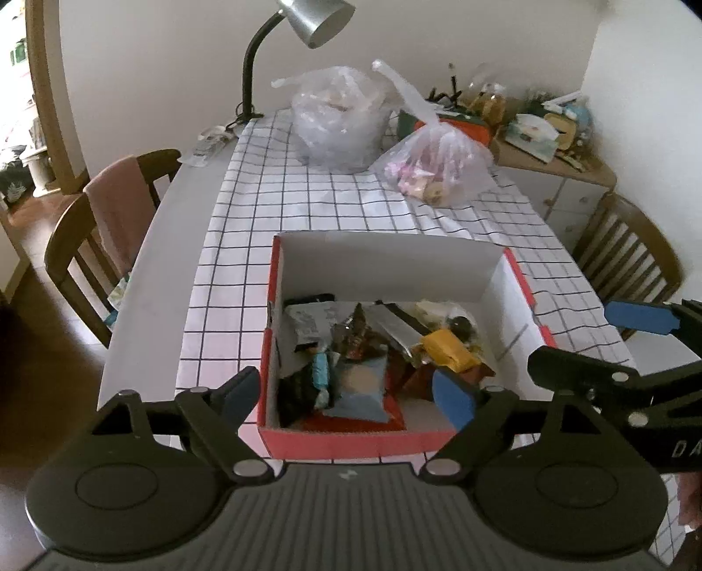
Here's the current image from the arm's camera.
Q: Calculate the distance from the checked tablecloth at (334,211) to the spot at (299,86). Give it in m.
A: 0.298 meters
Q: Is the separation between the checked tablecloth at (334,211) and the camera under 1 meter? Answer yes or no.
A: yes
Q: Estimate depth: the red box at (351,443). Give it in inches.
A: 9.0 inches
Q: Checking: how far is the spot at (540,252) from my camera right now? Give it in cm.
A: 54.7 centimeters
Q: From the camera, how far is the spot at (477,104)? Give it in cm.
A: 80.9 centimeters
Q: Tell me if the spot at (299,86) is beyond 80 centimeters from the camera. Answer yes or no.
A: no
